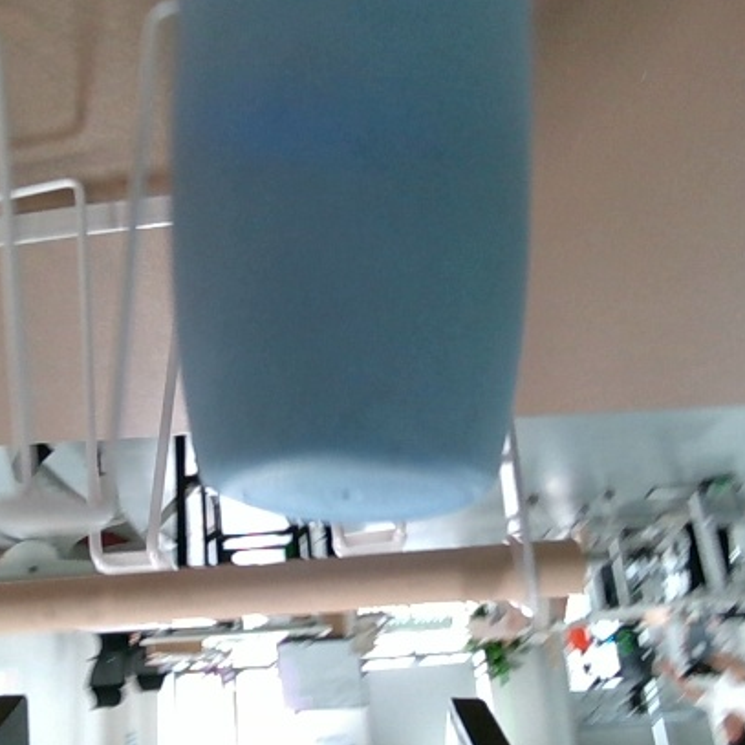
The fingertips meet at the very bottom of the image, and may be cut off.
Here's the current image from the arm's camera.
**Question:** hmm, the light-blue cup... left of my hand or right?
**Answer:** right

